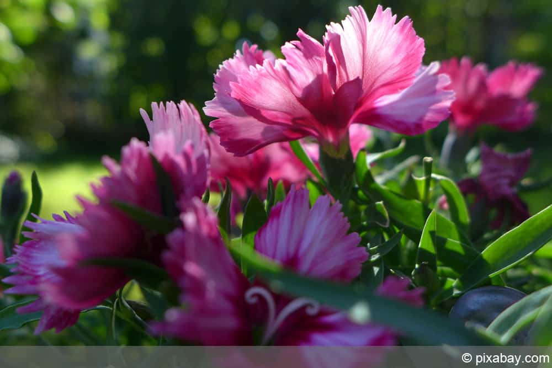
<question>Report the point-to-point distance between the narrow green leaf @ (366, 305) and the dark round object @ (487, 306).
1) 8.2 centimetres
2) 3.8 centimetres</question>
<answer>2</answer>
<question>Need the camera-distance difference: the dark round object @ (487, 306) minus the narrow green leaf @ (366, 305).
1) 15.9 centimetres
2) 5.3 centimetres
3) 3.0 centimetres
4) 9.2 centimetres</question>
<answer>3</answer>
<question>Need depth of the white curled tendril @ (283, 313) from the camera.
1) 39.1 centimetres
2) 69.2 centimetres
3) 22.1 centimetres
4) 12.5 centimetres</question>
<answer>4</answer>
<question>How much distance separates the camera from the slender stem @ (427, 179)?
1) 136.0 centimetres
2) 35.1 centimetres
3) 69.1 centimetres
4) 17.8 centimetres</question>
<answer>4</answer>
